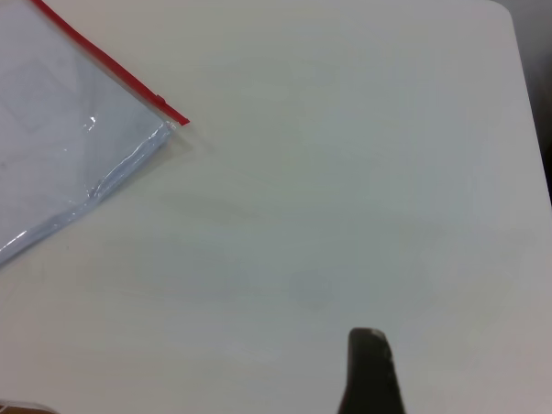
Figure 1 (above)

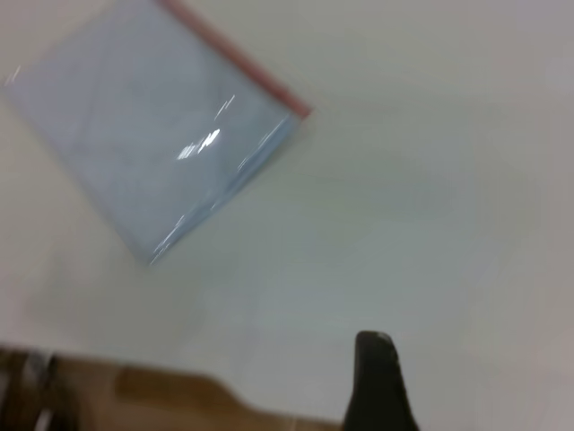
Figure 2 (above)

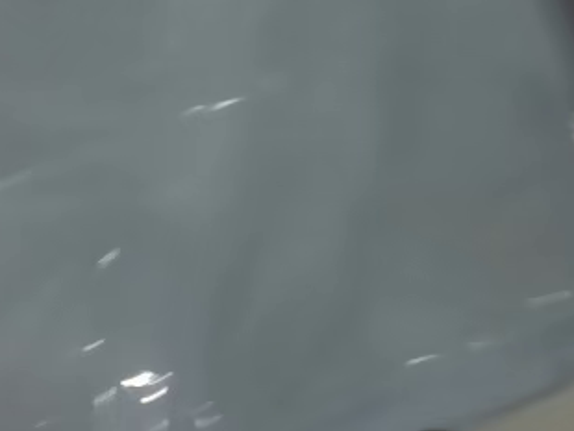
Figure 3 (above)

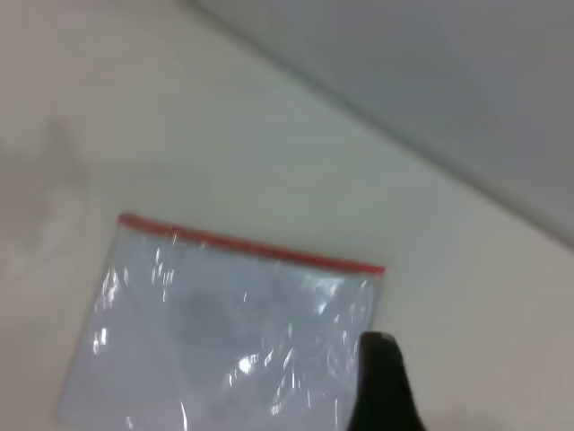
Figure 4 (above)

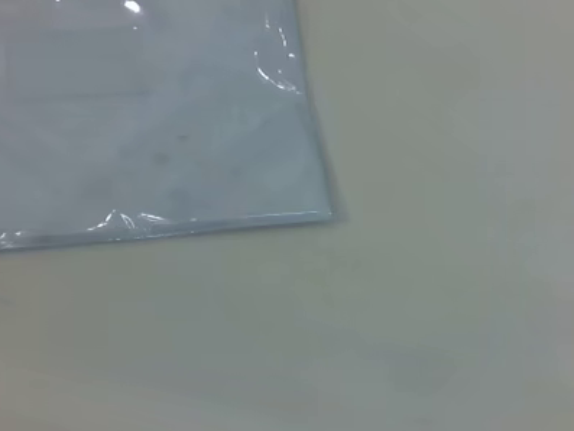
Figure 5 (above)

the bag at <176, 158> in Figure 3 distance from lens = 22cm
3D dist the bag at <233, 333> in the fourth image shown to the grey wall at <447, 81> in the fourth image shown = 34cm
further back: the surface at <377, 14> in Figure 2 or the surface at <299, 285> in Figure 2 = the surface at <377, 14> in Figure 2
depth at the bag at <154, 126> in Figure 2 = 61cm
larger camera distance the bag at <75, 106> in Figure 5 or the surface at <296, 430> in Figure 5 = the bag at <75, 106> in Figure 5
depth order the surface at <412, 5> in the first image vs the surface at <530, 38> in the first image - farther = the surface at <530, 38> in the first image
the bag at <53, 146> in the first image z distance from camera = 56cm
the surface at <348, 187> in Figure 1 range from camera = 56cm
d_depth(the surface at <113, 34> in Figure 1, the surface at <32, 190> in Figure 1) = 12cm
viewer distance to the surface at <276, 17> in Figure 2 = 64cm
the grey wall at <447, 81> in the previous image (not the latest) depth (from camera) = 51cm
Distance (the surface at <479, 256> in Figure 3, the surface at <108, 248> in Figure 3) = 8cm
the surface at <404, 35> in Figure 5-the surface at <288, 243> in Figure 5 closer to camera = the surface at <288, 243> in Figure 5
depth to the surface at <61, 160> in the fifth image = 57cm
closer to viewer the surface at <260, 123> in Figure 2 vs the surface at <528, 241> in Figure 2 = the surface at <528, 241> in Figure 2
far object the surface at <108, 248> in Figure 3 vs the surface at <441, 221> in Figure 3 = the surface at <108, 248> in Figure 3
